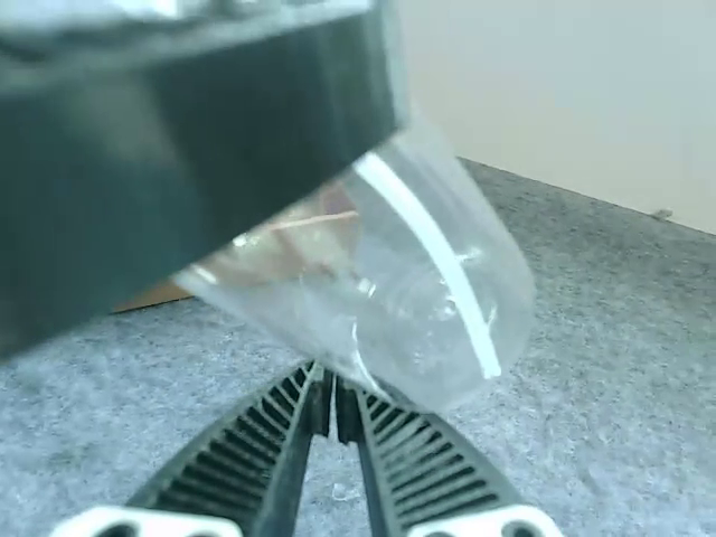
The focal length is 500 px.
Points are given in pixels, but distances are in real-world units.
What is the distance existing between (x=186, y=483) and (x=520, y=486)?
0.182 m

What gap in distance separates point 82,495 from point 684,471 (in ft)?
0.859

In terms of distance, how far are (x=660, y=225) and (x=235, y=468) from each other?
417mm

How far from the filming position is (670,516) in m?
0.216

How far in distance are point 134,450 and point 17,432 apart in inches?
2.07

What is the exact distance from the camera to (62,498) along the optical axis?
199mm

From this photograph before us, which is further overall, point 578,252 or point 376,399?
point 578,252

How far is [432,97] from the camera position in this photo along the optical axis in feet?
1.492

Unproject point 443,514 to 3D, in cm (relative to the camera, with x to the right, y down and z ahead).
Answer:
(1.1, 3.8, 7.8)

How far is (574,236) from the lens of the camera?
1.253ft

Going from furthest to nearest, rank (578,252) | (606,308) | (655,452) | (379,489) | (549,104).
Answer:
1. (549,104)
2. (578,252)
3. (606,308)
4. (655,452)
5. (379,489)

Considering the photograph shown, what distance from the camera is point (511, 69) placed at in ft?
1.344

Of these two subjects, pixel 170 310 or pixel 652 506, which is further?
pixel 170 310

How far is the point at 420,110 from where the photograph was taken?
467mm

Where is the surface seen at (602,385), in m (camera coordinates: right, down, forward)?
(0.124, 0.062, 0.270)

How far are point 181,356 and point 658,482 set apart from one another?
23.5cm

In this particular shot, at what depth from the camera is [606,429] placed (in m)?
0.248

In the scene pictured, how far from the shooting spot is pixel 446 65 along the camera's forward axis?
1.420ft

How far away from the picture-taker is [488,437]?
23.8 cm

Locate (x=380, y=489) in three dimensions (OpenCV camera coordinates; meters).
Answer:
(0.002, 0.037, 0.085)

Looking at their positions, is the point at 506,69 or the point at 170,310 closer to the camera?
the point at 170,310

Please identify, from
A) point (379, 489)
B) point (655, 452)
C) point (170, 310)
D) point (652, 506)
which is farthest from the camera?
point (170, 310)
